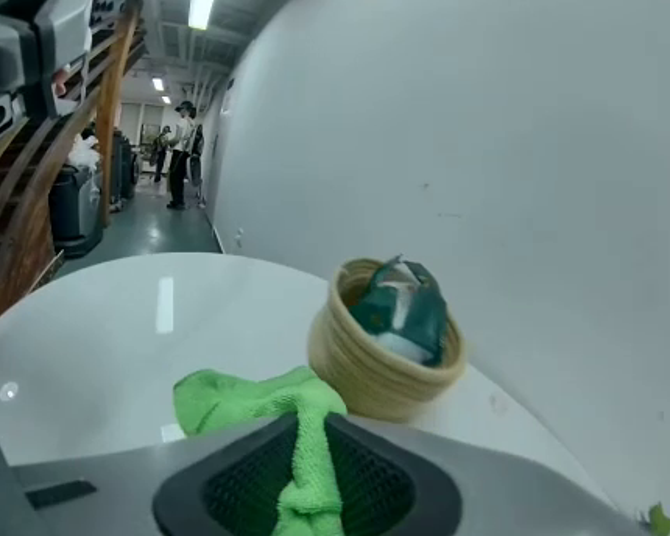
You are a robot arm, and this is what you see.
How much further away from here is pixel (x=134, y=108) than pixel (x=131, y=405)? Tell me briefly.

I'd say 2.824 m.

the depth at pixel (x=449, y=273)? Tell me briefly.

That's 0.391 m.

Relative to the camera, is pixel (x=103, y=229) nearer than pixel (x=342, y=106)? Return a boolean.

false

camera to pixel (x=412, y=362) distance pls
Tell me briefly.

Close to 0.152 m.

Please determine how far apart pixel (x=103, y=229) and pixel (x=449, y=273) are. Tell me briefly.

Best guess: 2.878 m.

pixel (x=290, y=435) further than 0.04 m from cam
Return a boolean.

true

Measure the straight-line distance from pixel (x=342, y=106) to pixel (x=412, y=362). Tell me briefly.

roughly 0.769 m

